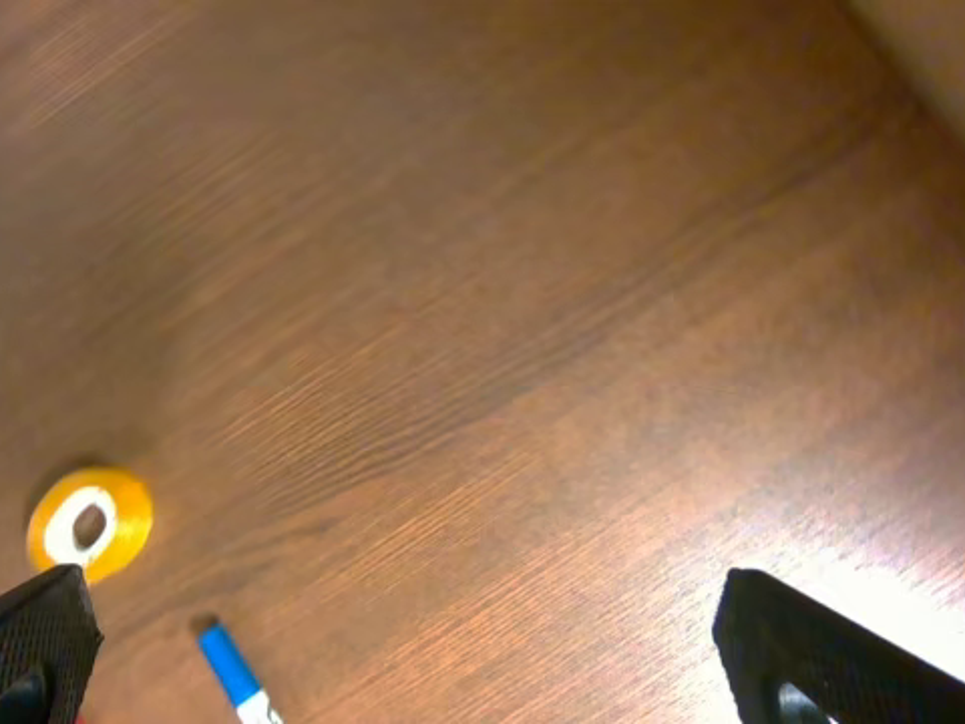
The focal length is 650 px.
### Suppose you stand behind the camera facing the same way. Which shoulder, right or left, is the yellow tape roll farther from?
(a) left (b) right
b

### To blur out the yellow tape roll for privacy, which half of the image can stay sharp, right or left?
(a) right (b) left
a

